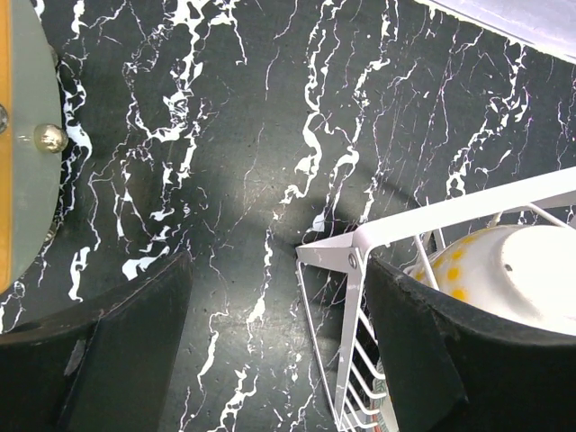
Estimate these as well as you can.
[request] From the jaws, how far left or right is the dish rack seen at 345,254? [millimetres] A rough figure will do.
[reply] Right: 35 mm.
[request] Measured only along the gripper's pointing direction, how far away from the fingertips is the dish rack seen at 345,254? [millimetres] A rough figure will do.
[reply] About 24 mm.
